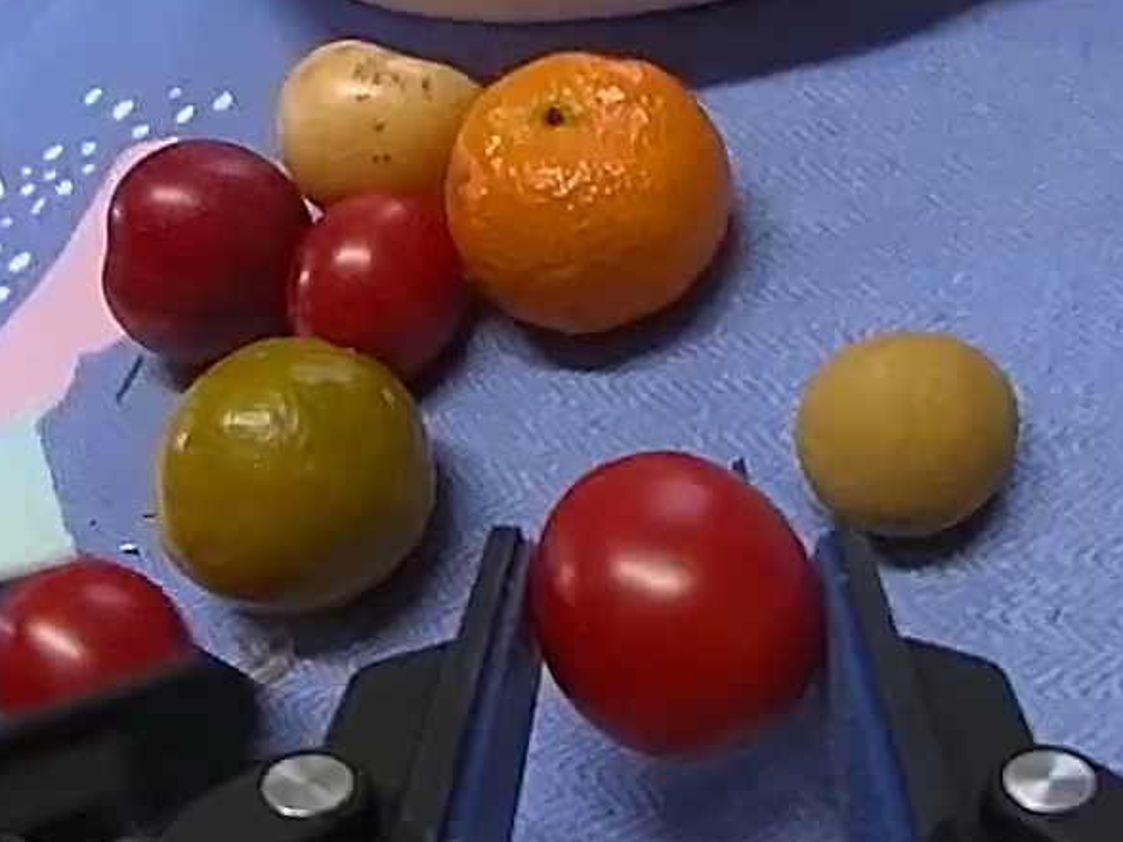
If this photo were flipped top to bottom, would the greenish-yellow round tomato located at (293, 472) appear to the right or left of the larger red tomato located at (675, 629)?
Left
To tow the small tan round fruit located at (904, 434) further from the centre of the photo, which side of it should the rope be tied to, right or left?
Right
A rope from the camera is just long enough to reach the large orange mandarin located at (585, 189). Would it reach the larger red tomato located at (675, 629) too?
Yes
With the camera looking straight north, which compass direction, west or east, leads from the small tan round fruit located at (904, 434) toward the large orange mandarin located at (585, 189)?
West
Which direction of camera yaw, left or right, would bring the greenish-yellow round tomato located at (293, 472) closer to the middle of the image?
Left
